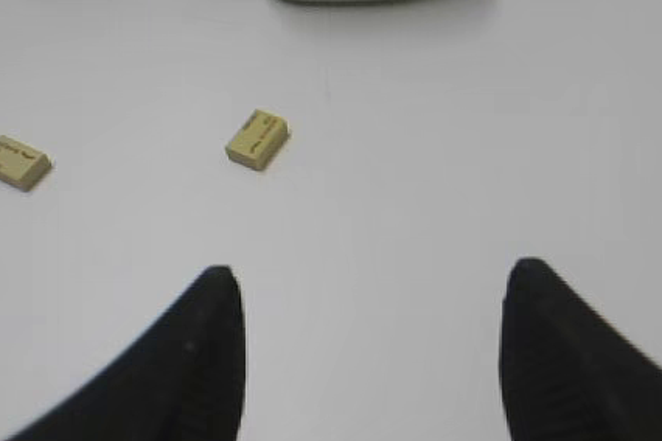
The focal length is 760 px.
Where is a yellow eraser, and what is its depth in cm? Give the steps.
Position in the image: (16, 163)
Opposite edges: (4, 182), (23, 144)
Apparent size = √((23 - 4)² + (182 - 144)²) = 42 px
True size ≈ 2.3 cm
Distance from the camera = focal length · true size / apparent size = 760 · 2.3 / 42 = 41.6 cm
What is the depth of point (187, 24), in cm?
48.7
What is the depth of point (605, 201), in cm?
39.2
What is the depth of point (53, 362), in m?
0.347
